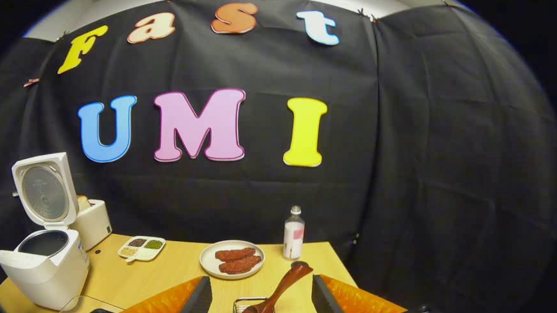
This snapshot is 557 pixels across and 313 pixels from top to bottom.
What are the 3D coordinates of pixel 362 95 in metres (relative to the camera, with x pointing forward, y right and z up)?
(0.862, 0.387, 0.330)

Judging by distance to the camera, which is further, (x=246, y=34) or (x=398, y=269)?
(x=246, y=34)

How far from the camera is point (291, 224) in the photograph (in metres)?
0.559

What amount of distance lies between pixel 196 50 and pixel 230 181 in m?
0.647

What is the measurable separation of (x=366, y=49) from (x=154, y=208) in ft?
4.384

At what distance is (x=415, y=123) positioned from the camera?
704mm

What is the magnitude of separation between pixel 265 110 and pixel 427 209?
0.750m

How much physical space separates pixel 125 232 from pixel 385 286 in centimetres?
122.5

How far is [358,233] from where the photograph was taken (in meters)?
0.885

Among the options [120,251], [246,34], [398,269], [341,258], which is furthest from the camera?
[341,258]

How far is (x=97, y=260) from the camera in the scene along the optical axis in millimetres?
393

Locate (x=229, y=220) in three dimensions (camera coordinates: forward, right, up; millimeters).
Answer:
(763, -195, -289)

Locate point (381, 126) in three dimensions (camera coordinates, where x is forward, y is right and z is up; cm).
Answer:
(85.8, 47.4, 17.2)

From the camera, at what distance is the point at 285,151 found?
796mm

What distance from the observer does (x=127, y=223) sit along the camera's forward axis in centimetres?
69.0

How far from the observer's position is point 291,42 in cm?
79.9

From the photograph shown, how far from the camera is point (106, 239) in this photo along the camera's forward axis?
0.540 m

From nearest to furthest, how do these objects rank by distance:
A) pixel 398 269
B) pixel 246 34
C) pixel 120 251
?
pixel 120 251 < pixel 398 269 < pixel 246 34

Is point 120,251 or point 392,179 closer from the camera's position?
point 120,251

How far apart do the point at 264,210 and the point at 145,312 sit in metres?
0.743

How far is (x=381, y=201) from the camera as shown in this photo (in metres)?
0.809

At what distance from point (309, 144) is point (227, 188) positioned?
0.375m

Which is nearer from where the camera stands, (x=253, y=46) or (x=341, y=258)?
(x=253, y=46)
